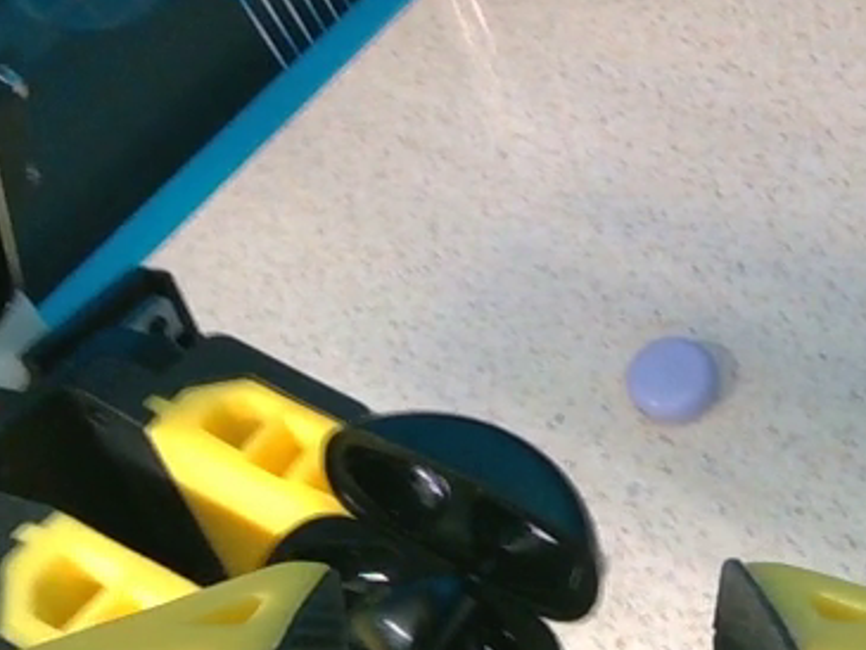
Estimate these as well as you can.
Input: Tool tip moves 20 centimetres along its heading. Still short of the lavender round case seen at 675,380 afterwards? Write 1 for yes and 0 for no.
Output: 1
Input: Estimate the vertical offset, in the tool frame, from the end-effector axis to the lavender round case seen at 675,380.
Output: down by 20.5 centimetres
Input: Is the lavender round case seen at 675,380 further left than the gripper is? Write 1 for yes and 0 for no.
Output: 0
